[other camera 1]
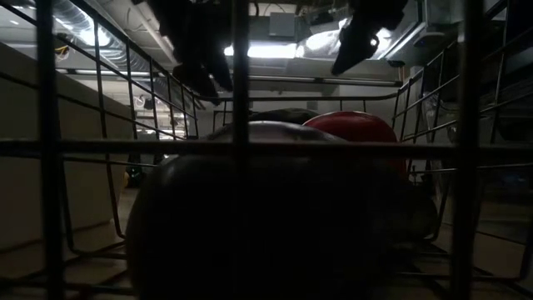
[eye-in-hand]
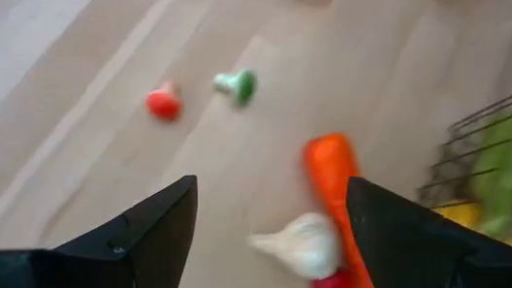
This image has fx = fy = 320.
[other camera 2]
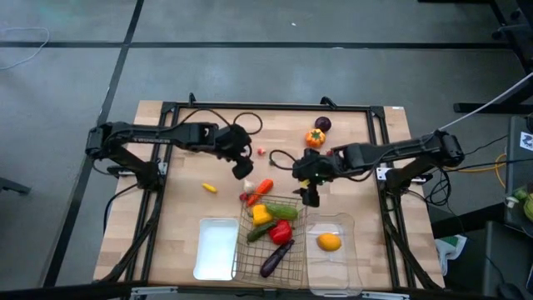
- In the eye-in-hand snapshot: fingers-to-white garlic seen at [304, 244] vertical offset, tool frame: down by 9.3 cm
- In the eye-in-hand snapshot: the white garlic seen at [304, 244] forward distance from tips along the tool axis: 8.7 cm
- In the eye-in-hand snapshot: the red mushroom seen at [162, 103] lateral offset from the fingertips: left by 7.4 cm
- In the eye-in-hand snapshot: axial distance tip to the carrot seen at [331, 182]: 11.9 cm
